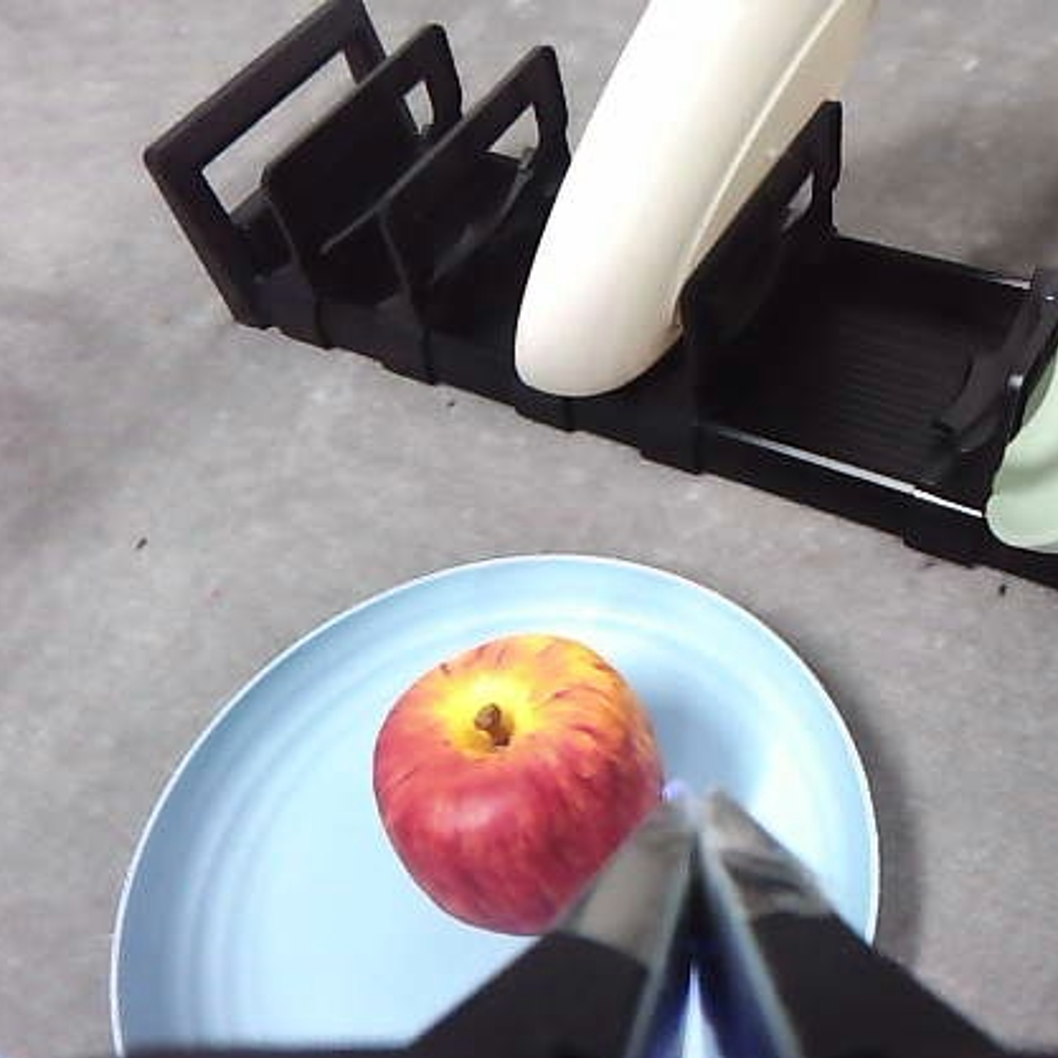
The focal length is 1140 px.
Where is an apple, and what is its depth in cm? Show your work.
Location: (516, 759)
Edge pixels: (416, 881), (605, 659)
Apparent size = √((605 − 416)² + (881 − 659)²) = 292 px
True size ≈ 6.7 cm
Depth = focal length × true size ÷ apparent size = 1140 × 6.7 ÷ 292 = 26.2 cm
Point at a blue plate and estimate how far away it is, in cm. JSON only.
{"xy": [275, 919], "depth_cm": 31.9}
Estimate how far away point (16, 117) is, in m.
0.594
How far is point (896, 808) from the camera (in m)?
0.320
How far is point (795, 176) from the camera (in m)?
0.374
